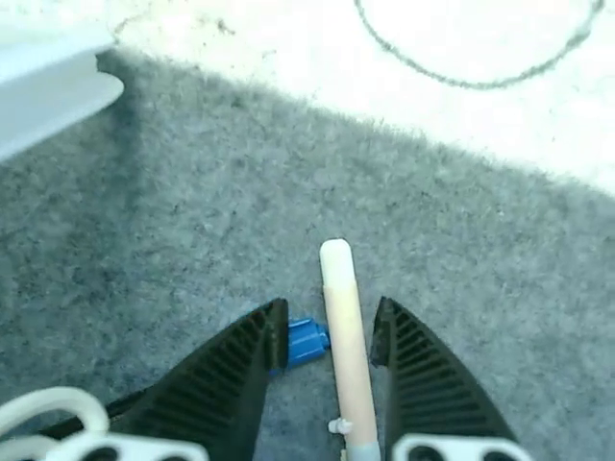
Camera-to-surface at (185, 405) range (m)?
around 0.085 meters
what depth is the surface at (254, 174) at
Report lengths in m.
around 0.160 meters
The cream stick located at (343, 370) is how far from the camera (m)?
around 0.152 meters
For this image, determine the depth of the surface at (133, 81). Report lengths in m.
around 0.159 meters
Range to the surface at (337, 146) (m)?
around 0.159 meters
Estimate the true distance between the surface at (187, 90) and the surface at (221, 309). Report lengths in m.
around 0.082 meters
